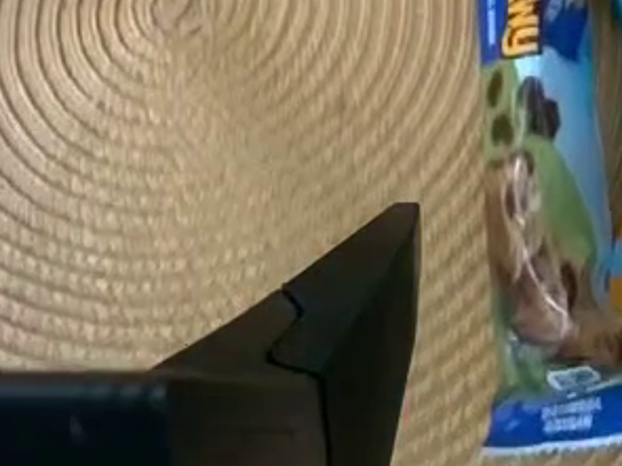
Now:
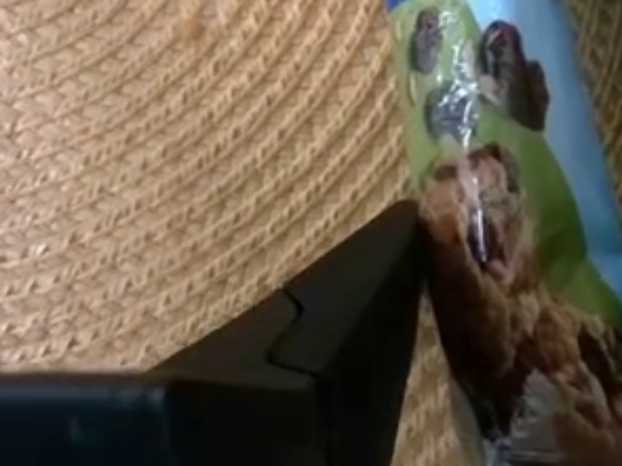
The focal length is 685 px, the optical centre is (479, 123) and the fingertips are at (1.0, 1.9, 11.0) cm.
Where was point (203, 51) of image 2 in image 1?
[345, 120]
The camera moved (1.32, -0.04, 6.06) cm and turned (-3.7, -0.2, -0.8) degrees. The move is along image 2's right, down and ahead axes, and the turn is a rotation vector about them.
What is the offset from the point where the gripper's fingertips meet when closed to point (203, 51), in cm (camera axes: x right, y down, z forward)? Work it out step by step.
Same point in image 1: (345, 120)
Lens distortion: small
Corrected for the turn = (345, 120) rotated by (3.7, 0.2, 0.8) degrees = (348, 74)
Disparity in x = 348 - 203 = 145 px
Pixels from centre = 348 - 479 = -131 px
Depth = (focal length × move right - pixels from centre × move ahead) / disparity = (685 × 1.32 - (-131) × 6.06) / 145 = (904.2 - (-793.86)) / 145 = 1698.06 / 145 = 11.7 cm
Right of the camera = (x - centre x) × depth / focal length = (203 - 479) × 11.7 / 685 = -4.7 cm
Down from the camera = (y - centre y) × depth / focal length = (51 - 123) × 11.7 / 685 = -1.2 cm
Offset = (right, down, depth) - fingertips = (-4.7, -1.2, 11.7) - (1.0, 1.9, 11.0) = (-5.7, -3.1, 0.7) cm
Would closing now pinch that exact spot? no
